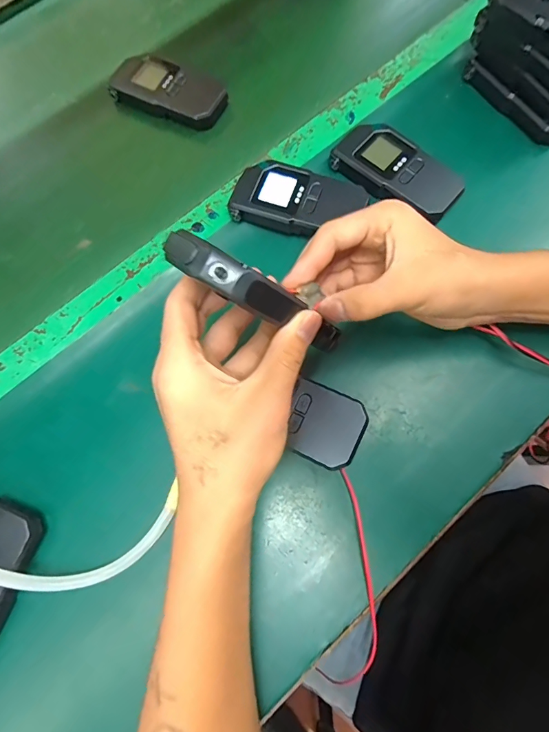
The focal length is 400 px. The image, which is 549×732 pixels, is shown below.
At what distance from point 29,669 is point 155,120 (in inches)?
19.66

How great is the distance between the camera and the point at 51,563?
0.297 m

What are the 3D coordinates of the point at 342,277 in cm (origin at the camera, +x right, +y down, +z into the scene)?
(5.3, -6.9, 30.8)

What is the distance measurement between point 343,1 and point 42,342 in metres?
0.527

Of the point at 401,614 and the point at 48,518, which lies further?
the point at 401,614

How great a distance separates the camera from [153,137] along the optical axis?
414 millimetres

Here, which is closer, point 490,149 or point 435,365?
point 435,365

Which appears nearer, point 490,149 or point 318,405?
point 318,405

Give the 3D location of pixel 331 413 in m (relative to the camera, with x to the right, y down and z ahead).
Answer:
(0.042, 0.035, 0.292)

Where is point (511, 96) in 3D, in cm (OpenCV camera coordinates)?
(22.6, -25.6, 37.0)

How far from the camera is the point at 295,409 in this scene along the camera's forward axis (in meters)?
0.296

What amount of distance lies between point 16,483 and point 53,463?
29 mm

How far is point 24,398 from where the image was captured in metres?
0.338

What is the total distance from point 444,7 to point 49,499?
65.4 cm

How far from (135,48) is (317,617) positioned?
59.6 centimetres

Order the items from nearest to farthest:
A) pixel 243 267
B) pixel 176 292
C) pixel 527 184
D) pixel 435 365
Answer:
pixel 243 267
pixel 176 292
pixel 435 365
pixel 527 184

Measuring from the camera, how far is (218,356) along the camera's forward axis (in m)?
0.259

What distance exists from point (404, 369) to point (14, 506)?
0.326 m

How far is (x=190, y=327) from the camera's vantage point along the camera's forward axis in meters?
0.223

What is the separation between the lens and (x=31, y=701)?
0.981 feet

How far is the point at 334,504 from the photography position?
0.308m

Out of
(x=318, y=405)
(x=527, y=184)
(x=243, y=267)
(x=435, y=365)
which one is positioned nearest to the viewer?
(x=243, y=267)

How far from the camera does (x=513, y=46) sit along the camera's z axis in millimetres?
342
